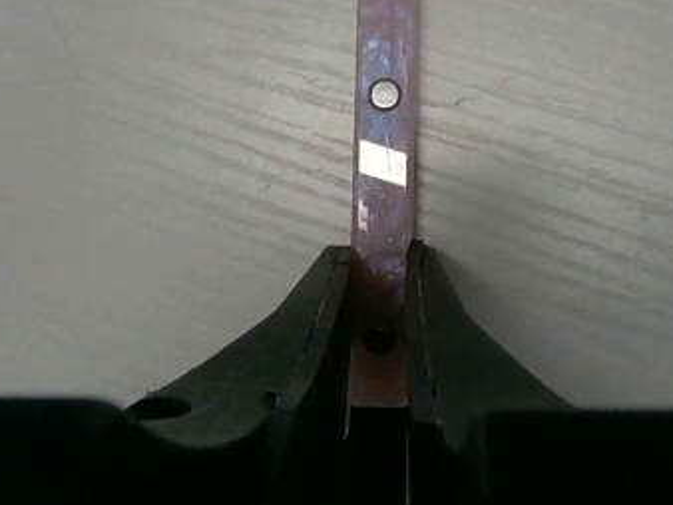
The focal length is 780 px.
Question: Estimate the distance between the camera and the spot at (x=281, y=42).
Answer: 15.0 cm

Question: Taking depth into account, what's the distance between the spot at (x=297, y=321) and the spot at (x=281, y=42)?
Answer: 6.7 cm

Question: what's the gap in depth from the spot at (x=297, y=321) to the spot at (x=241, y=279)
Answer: 4.8 cm

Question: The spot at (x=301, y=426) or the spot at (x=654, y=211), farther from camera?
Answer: The spot at (x=654, y=211)

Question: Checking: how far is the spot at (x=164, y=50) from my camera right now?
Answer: 15.4 cm

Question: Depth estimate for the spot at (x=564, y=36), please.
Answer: 14.2 cm

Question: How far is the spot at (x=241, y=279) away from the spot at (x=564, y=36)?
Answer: 7.7 cm

